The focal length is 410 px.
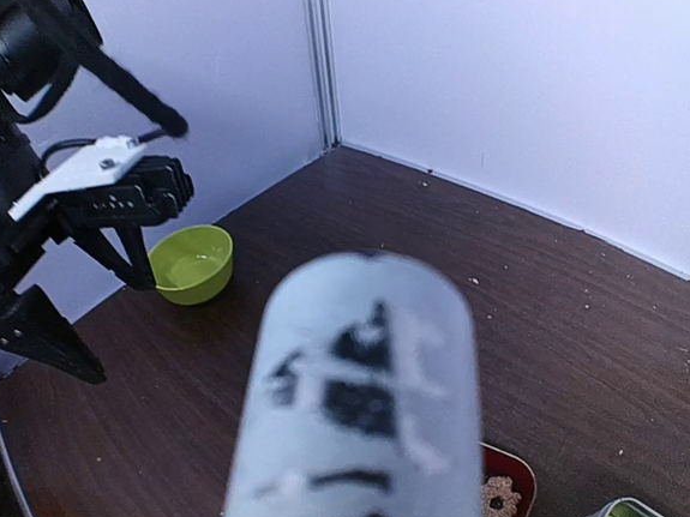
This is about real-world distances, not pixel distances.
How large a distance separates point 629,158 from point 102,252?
0.580m

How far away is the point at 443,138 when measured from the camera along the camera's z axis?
0.618 meters

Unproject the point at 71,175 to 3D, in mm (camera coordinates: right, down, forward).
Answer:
(-130, -39, 161)

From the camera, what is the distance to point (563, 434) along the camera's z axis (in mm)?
306

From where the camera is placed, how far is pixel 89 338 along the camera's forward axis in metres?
0.433

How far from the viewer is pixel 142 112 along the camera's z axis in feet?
1.582

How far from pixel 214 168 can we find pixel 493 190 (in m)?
0.443

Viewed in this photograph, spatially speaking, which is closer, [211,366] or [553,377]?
[553,377]

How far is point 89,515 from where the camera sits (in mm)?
273

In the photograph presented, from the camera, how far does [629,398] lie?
1.041ft

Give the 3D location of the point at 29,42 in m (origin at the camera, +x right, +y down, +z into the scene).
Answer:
(-0.161, -0.108, 0.143)

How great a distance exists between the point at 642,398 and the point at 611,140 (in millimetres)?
319

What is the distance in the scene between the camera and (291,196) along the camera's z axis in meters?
0.624

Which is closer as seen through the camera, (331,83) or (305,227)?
(305,227)

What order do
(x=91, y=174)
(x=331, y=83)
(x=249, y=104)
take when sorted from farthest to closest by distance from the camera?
(x=331, y=83), (x=249, y=104), (x=91, y=174)

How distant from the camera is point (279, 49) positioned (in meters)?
0.605

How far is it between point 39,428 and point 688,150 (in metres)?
0.825

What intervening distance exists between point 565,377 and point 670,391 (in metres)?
0.126

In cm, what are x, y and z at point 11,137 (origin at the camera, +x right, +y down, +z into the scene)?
(-18.1, -6.4, 16.2)

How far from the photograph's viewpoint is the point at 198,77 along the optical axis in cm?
52.4

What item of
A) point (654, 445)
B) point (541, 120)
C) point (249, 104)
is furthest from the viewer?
point (249, 104)

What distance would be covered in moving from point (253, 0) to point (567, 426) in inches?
26.94

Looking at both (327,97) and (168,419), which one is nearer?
(168,419)
